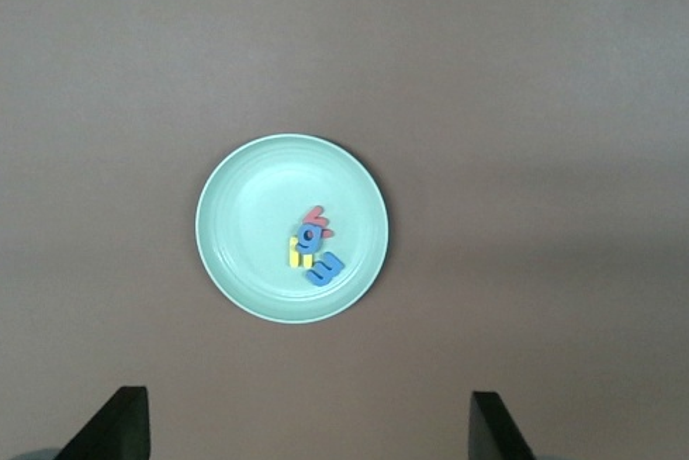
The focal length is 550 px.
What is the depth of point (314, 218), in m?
0.578
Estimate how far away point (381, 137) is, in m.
0.568
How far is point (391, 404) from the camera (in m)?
0.621
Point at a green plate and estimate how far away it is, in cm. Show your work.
Location: (258, 222)
Opposite edges: (196, 228), (388, 228)
Size in pixels = 388 - 196 = 192 px
Actual size ≈ 20.0 cm
Depth = focal length * actual size / size in pixels = 550 * 20.0 / 192 = 57.3 cm
